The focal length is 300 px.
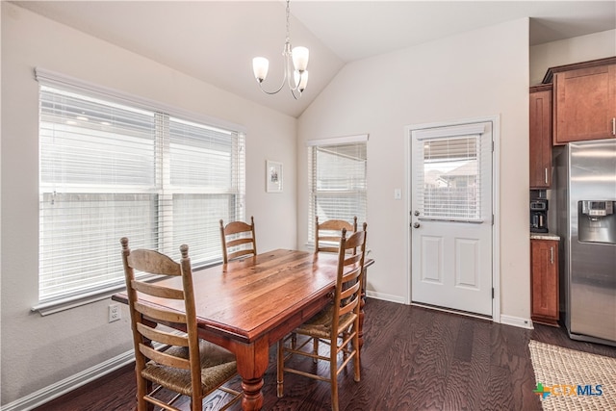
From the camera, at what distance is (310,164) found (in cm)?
425

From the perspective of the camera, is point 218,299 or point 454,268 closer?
point 218,299

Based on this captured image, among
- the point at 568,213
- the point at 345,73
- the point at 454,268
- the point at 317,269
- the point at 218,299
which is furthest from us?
the point at 345,73

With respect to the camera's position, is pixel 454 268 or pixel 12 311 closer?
pixel 12 311

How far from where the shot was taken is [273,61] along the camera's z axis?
3146mm

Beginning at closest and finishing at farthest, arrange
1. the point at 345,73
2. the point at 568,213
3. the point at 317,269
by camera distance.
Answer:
the point at 317,269 → the point at 568,213 → the point at 345,73

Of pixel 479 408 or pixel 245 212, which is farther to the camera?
pixel 245 212

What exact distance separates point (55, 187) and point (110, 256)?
2.03ft

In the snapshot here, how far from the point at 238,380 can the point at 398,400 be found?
1.08 m

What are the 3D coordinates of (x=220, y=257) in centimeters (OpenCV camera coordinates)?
(-94, 56, 319)

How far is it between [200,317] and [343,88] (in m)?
3.40

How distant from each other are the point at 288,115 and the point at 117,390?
11.3ft

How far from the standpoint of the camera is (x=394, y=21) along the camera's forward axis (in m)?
2.96

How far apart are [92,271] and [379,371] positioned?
2.22 m

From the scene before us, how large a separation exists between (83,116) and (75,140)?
0.59 feet

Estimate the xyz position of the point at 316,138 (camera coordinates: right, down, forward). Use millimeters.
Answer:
(114, -941, 4156)

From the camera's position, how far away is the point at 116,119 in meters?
2.31

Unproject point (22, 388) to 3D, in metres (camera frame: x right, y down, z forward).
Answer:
(-1.70, 1.09, 1.78)

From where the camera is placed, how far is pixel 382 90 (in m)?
3.62

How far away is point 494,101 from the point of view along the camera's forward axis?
3010mm

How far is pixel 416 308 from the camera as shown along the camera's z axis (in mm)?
3391

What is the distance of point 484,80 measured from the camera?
10.0 feet

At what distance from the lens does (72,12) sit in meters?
1.92
